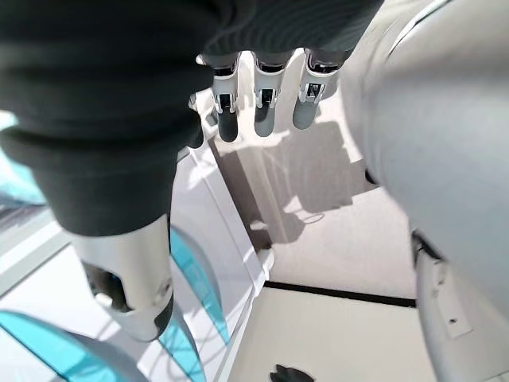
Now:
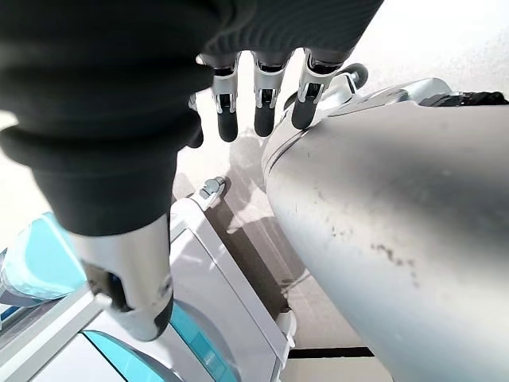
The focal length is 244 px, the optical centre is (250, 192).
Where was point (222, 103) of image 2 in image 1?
on the gripper
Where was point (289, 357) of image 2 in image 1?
[264, 286]
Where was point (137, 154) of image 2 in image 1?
on the gripper
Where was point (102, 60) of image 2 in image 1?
on the gripper
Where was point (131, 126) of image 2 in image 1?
on the gripper
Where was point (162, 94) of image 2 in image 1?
on the gripper
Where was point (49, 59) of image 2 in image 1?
on the gripper
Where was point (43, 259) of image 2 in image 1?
hidden
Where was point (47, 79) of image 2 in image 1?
on the gripper
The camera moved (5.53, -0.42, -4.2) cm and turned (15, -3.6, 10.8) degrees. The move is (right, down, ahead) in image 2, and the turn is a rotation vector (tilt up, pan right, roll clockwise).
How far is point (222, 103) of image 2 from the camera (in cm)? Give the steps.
Match in image 1: it moves with the camera, so can't triangulate
Estimated depth ~ 14.8 cm
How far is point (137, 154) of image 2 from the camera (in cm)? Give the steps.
Match in image 1: it moves with the camera, so can't triangulate
Estimated depth ~ 5.0 cm
